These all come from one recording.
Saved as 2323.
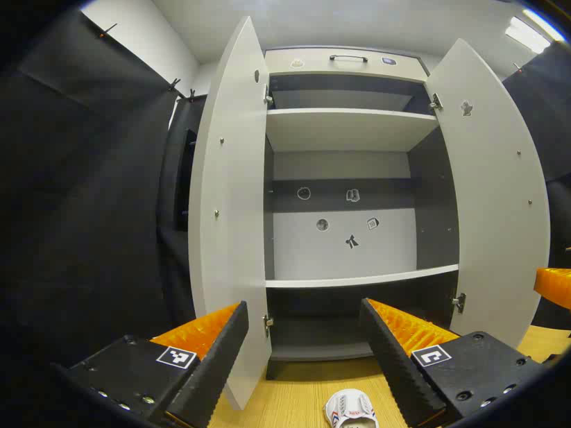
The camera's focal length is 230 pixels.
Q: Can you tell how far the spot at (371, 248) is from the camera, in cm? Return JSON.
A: {"estimate_cm": 70.3}
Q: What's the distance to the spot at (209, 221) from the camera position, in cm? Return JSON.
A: {"estimate_cm": 23.0}
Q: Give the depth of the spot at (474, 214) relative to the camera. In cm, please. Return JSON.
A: {"estimate_cm": 35.7}
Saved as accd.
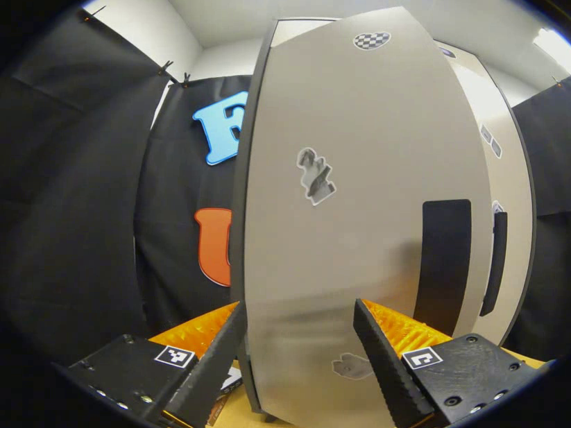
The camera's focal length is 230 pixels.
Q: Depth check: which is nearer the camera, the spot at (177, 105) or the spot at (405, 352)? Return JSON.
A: {"estimate": "spot at (405, 352)"}
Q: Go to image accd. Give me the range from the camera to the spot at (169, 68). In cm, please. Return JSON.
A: {"estimate_cm": 75.8}
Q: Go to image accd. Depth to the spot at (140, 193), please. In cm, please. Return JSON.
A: {"estimate_cm": 72.5}
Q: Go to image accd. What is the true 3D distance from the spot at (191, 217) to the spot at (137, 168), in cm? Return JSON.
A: {"estimate_cm": 32.0}
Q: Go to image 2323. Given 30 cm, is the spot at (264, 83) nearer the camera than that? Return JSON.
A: {"estimate": false}
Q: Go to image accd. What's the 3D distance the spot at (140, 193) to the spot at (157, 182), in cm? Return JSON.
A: {"estimate_cm": 8.5}
